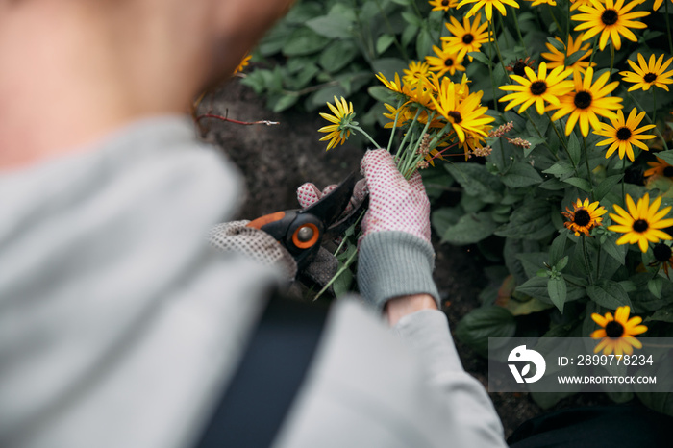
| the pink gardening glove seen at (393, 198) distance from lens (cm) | 87.1 |
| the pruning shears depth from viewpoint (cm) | 79.9 |
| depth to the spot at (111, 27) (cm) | 51.7 |
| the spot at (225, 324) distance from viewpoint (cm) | 55.2 |
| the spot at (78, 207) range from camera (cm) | 51.9 |
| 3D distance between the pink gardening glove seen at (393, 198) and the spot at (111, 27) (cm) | 43.6 |
